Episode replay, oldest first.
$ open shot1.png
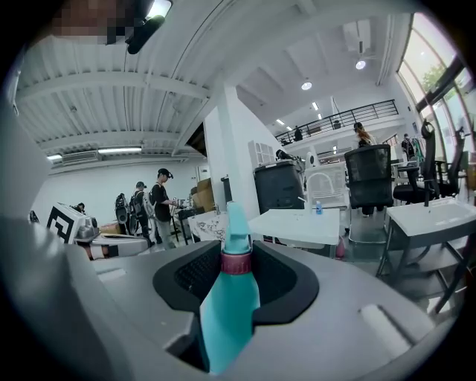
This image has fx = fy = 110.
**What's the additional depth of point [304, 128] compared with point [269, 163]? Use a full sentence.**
The distance from the camera to point [304, 128] exceeds that to point [269, 163] by 3.89 meters.

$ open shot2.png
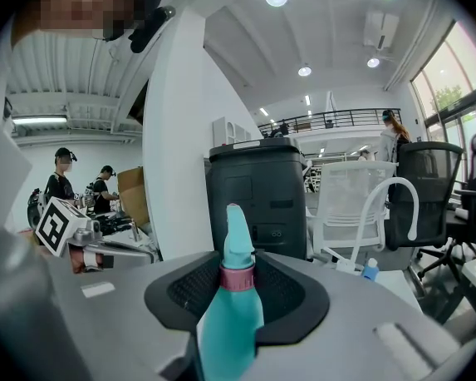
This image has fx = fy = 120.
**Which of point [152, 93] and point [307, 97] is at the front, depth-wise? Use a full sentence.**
In the comparison between point [152, 93] and point [307, 97], the closer to the camera is point [152, 93].

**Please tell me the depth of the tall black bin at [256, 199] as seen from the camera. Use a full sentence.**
The tall black bin at [256, 199] sits 0.64 meters from the camera.

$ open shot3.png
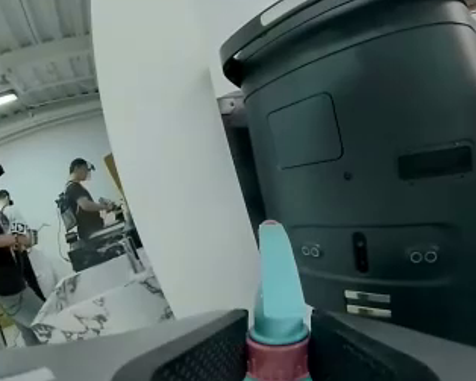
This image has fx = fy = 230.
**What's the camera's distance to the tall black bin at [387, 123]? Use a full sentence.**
Relative to the camera, the tall black bin at [387, 123] sits at a depth of 0.30 meters.

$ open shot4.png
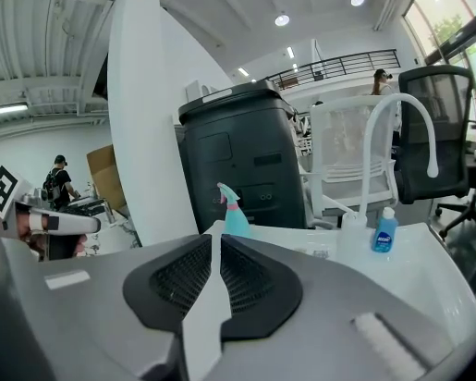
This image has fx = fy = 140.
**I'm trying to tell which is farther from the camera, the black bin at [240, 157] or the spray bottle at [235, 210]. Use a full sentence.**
For the black bin at [240, 157] versus the spray bottle at [235, 210], the deeper object is the black bin.

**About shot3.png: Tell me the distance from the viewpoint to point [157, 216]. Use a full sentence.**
Measured from the camera, point [157, 216] is 0.45 meters away.

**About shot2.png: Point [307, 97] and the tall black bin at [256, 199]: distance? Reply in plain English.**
Straight-line distance, point [307, 97] to the tall black bin at [256, 199]: 6.24 meters.

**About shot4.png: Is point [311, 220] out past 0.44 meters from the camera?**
yes

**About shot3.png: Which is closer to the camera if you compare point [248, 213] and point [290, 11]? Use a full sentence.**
Between point [248, 213] and point [290, 11], the one more in the foreground is point [290, 11].

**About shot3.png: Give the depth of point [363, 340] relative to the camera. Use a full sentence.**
Point [363, 340] lies at roughly 0.06 meters from the camera.

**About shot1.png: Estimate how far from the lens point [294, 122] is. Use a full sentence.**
Point [294, 122] sits 5.54 meters from the camera.

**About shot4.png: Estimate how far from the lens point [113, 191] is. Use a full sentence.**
Point [113, 191] is at a depth of 1.14 meters.

